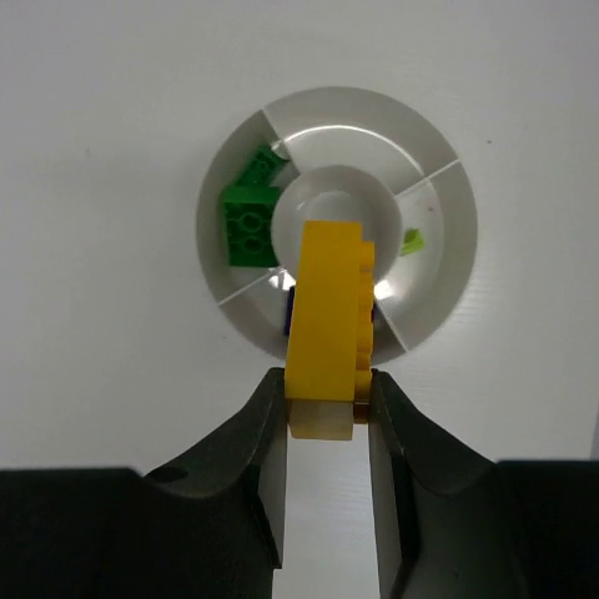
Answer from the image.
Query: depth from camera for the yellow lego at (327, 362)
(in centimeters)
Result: The camera is 13.3 cm from the yellow lego at (327, 362).
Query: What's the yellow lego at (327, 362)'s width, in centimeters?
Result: 2.3 cm or so.
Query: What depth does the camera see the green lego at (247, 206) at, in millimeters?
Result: I'd estimate 288 mm.
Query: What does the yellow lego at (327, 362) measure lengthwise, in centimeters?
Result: That's around 6.7 cm.
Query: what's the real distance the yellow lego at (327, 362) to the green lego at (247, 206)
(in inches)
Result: Estimated: 7.0 in.
